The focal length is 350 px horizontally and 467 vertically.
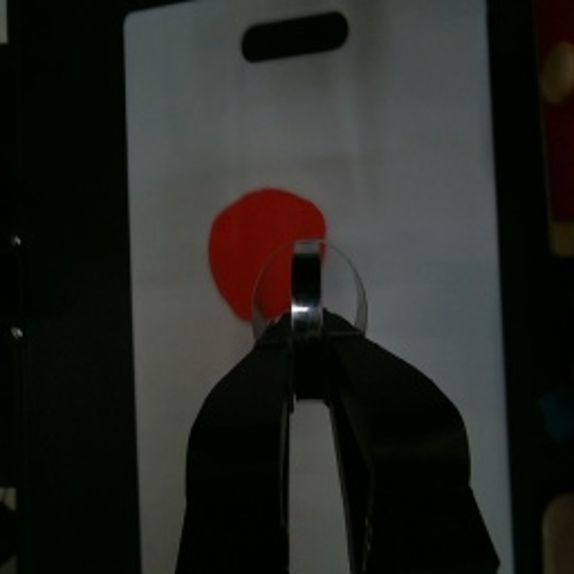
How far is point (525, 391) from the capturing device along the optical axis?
0.827ft

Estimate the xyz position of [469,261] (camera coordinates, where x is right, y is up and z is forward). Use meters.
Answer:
(0.137, 0.015, 0.258)

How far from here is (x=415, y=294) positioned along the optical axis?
262 mm

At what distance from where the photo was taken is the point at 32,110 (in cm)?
31.9

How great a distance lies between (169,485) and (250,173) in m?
0.202

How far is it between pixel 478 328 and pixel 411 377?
203mm

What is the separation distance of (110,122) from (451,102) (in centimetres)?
28.1

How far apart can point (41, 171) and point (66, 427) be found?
0.174 meters

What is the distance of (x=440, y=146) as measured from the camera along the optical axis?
10.31 inches

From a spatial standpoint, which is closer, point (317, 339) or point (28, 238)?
point (317, 339)

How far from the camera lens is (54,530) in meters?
0.302

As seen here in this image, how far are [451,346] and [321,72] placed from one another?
0.613 ft

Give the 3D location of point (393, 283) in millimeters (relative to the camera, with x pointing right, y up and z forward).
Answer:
(82, 2, 265)

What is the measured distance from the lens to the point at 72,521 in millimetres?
299

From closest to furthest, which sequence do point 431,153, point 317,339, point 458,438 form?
point 458,438 → point 317,339 → point 431,153

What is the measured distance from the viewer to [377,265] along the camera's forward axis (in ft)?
0.874

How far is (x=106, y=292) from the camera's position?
0.989ft

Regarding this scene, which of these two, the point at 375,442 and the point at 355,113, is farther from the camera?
the point at 355,113

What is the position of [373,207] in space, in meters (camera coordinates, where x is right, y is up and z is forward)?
(0.068, 0.046, 0.268)

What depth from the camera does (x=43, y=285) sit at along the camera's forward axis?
312mm

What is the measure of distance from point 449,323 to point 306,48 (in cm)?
19.6

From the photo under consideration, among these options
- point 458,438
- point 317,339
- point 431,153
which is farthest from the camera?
point 431,153
